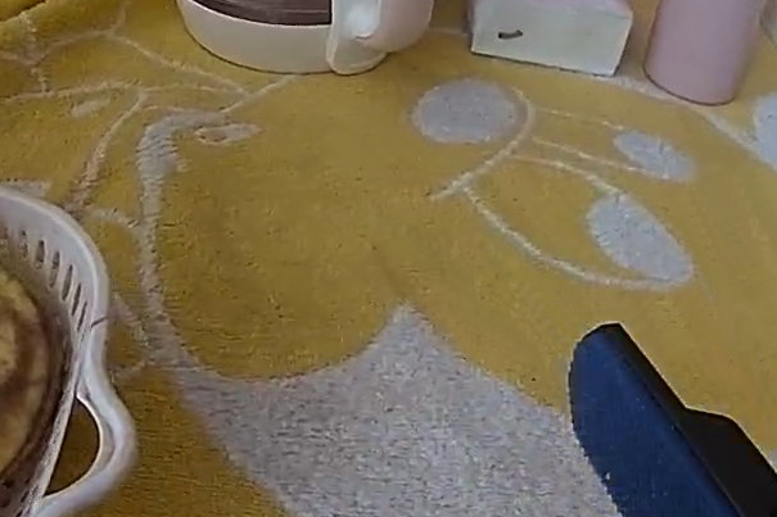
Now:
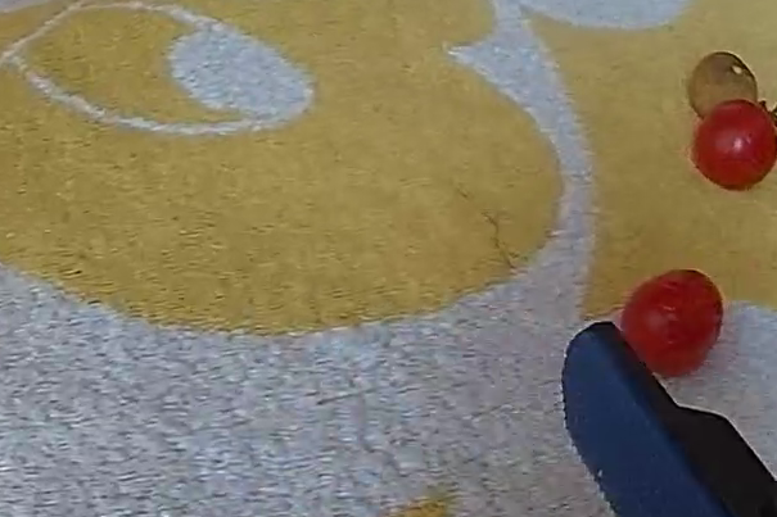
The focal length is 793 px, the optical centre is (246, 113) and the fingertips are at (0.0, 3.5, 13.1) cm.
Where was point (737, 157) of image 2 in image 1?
out of view
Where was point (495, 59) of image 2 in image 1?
out of view
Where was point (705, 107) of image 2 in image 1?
out of view
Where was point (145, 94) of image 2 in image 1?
[570, 243]
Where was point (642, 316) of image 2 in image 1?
out of view
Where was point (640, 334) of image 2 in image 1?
out of view
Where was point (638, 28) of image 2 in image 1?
out of view
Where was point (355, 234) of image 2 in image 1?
[723, 383]
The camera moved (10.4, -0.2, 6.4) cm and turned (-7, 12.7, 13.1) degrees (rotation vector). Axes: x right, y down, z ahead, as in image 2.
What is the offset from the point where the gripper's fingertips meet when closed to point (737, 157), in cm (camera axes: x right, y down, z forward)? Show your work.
Match in image 1: out of view, so can't triangulate
Estimated depth ≈ 21.5 cm
Right of the camera ≈ 15.5 cm
Down from the camera ≈ 1.4 cm
From the fingertips = (right, down, depth) − fingertips = (15.5, 1.4, 21.5) − (0.0, 3.5, 13.1) = (15.5, -2.1, 8.4) cm
Would the fingertips close on that exact spot? no
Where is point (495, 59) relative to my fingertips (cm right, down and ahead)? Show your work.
Match in image 1: out of view, so can't triangulate
Estimated depth ≈ 28.1 cm
Right of the camera ≈ 9.1 cm
Down from the camera ≈ -2.0 cm
From the fingertips = (right, down, depth) − fingertips = (9.1, -2.0, 28.1) − (0.0, 3.5, 13.1) = (9.1, -5.5, 15.0) cm
Would the fingertips close on that exact spot? no
